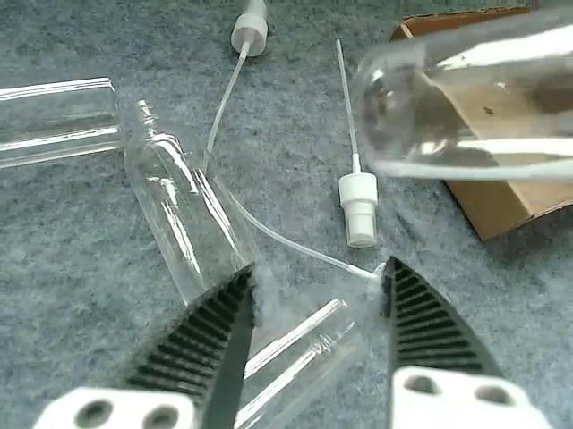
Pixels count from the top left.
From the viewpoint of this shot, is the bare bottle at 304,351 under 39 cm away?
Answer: Yep.
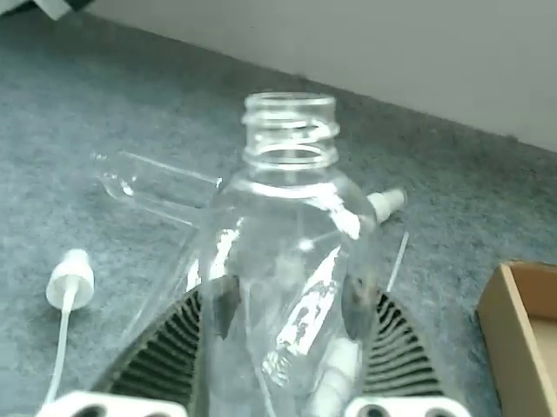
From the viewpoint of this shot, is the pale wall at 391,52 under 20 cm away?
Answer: Nope.
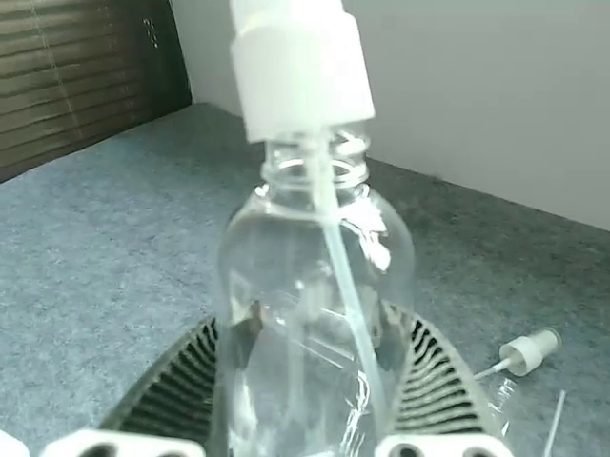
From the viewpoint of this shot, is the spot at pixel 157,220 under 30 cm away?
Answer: Nope.
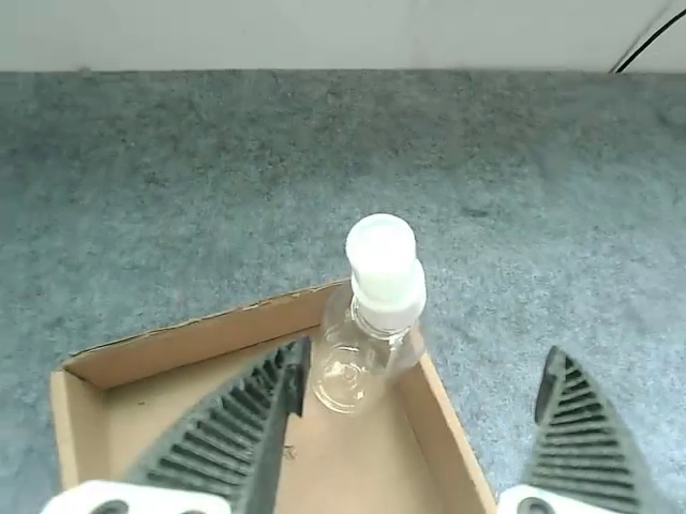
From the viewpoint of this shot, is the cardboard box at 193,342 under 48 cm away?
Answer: Yep.
